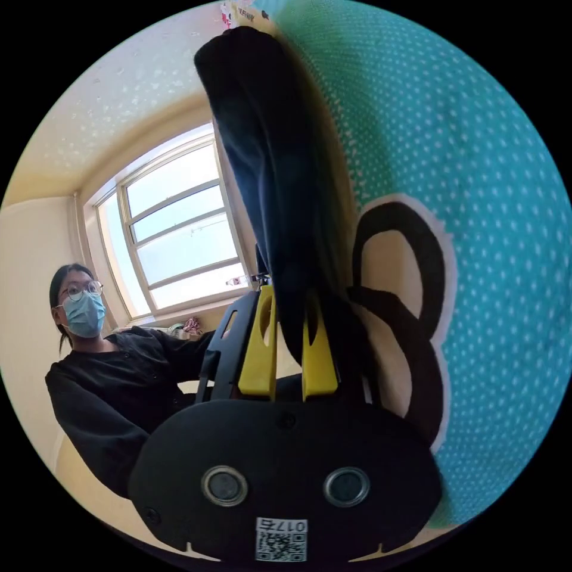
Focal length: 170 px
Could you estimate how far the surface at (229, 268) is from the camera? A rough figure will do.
approx. 182 cm
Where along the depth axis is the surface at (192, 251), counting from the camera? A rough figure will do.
approx. 170 cm
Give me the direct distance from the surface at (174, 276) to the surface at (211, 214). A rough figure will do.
approx. 85 cm
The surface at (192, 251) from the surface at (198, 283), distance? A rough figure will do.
approx. 38 cm
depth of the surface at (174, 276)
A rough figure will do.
approx. 175 cm
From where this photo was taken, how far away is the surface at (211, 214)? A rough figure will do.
approx. 158 cm
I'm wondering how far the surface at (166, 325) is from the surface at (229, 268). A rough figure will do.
approx. 106 cm
